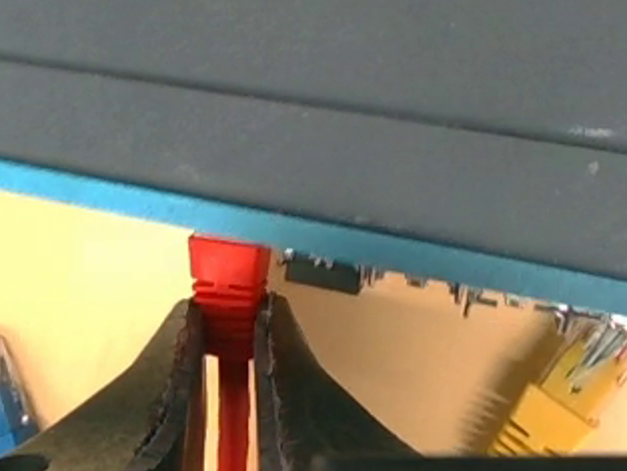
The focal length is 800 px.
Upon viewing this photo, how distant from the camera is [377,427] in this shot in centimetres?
8.8

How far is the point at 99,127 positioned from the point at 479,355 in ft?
0.268

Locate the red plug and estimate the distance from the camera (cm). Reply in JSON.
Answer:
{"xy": [229, 279], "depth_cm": 13.2}

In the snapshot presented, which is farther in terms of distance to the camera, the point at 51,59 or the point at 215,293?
the point at 215,293

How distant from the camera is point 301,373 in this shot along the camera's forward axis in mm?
103

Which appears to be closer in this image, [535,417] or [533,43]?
[533,43]

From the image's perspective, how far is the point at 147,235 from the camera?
6.35 inches

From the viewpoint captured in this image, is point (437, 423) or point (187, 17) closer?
point (187, 17)

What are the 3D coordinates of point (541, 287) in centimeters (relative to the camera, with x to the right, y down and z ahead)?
(2.8, 0.6, 9.8)

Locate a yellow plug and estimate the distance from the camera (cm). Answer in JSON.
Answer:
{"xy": [561, 379], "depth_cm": 14.4}

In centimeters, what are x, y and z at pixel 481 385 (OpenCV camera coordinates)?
(3.1, 2.8, 15.0)

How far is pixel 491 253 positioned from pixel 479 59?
2.4 centimetres

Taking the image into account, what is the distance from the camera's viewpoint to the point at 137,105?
10.7cm

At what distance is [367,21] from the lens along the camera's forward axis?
101mm

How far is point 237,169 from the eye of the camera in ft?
0.346

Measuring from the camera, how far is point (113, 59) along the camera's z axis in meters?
0.107

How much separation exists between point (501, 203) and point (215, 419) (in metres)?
0.046

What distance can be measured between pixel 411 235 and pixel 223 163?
1.05 inches

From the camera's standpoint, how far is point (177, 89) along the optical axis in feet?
0.347
